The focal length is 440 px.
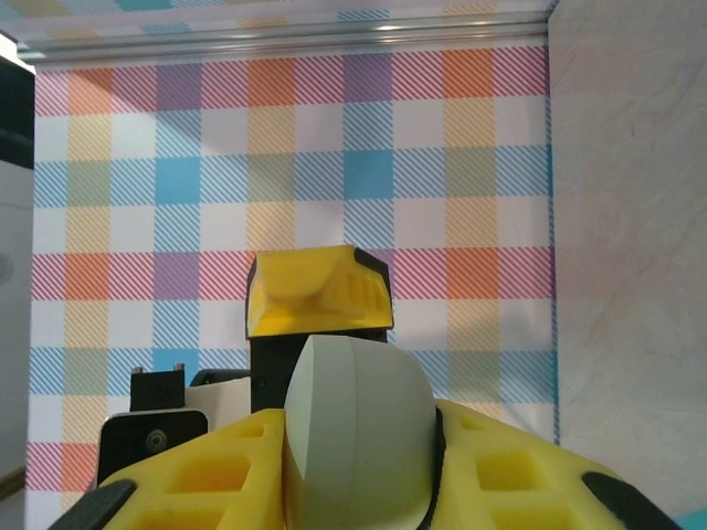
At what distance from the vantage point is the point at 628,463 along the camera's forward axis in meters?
0.473

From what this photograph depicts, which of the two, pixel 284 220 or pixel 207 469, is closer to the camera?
pixel 207 469

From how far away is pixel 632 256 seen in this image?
461 mm

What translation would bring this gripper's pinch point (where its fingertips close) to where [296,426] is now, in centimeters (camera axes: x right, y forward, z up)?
(-1.1, -1.4, 0.6)

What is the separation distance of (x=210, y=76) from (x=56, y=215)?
395 mm

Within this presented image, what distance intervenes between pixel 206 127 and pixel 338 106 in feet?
0.811

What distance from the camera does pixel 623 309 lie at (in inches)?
18.88

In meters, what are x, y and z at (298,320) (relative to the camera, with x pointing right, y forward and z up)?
(-0.016, 0.139, -0.017)

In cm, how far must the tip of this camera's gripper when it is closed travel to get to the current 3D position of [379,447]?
1.9

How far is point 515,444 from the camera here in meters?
0.071

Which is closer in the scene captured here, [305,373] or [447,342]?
[305,373]

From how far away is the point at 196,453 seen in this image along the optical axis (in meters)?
0.074

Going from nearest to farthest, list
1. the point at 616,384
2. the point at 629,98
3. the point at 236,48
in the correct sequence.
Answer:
the point at 629,98 → the point at 616,384 → the point at 236,48

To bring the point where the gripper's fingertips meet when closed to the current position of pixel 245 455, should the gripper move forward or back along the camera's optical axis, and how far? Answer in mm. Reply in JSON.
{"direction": "back", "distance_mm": 22}

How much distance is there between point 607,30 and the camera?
506 millimetres

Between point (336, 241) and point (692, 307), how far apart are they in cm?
51.0

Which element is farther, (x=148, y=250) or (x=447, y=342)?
(x=148, y=250)

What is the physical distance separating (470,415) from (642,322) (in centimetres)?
45.9

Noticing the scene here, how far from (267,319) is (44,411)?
2.957 ft

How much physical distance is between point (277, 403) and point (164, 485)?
12.8cm

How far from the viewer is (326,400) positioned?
78 millimetres

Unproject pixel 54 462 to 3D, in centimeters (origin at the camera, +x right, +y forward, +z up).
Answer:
(-54.8, 80.2, -36.5)

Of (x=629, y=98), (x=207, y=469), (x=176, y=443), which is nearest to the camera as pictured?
(x=207, y=469)

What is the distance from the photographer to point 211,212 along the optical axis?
78.8 cm

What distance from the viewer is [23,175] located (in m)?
2.089

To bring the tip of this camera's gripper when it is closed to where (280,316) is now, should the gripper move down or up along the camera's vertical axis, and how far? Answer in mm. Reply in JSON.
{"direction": "up", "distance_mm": 19}

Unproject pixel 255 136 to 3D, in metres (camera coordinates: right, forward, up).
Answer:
(-0.168, 0.786, 0.236)
